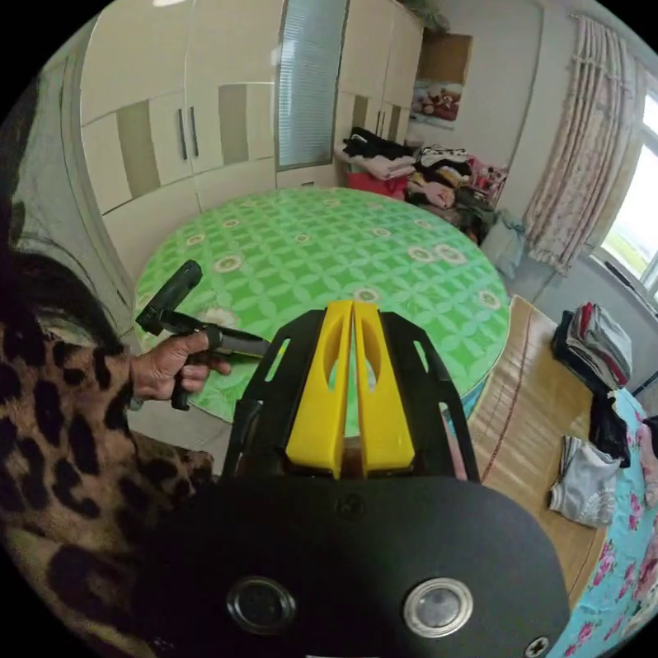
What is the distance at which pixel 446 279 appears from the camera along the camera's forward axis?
2.016 ft

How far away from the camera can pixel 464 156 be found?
4.589 ft

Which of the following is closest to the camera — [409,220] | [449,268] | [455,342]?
[455,342]

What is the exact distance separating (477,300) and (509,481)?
0.655 m

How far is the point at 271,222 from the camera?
869mm

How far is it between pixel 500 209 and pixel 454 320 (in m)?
1.920

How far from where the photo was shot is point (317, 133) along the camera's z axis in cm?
128.0

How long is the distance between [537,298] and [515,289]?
0.237 metres

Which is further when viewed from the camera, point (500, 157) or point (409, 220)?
point (500, 157)

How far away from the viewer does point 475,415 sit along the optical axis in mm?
711

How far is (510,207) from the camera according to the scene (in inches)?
58.13

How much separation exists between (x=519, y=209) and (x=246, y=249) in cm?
218.2

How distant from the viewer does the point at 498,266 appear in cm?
146.6

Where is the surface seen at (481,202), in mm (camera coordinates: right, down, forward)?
(1312, -1139, 1578)

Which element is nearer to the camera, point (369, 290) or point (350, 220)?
point (369, 290)

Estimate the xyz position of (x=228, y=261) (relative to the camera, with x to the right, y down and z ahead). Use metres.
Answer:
(-0.311, -0.205, 0.669)

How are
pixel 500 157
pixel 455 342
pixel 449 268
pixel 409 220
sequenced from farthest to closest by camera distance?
pixel 500 157 > pixel 409 220 > pixel 449 268 > pixel 455 342

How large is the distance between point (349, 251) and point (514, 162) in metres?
1.987

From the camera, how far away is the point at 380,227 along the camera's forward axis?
832 mm

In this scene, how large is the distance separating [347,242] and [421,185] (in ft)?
4.901

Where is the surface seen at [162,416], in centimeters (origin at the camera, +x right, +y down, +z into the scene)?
(-109.7, 54.8, 123.0)

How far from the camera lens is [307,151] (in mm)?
1335

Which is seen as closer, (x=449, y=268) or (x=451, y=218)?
(x=449, y=268)
